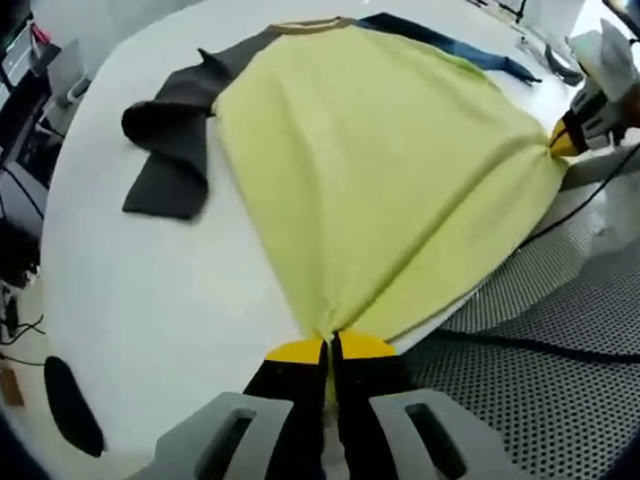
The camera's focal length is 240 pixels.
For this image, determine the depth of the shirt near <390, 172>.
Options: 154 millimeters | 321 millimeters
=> 154 millimeters
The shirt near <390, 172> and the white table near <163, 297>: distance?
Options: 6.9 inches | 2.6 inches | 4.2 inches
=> 6.9 inches
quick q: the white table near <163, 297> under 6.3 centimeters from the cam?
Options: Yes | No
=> No
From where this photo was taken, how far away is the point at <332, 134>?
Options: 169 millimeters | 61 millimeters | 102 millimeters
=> 169 millimeters
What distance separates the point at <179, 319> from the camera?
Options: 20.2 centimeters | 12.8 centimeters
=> 12.8 centimeters
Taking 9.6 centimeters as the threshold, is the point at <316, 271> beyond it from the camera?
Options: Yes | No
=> Yes
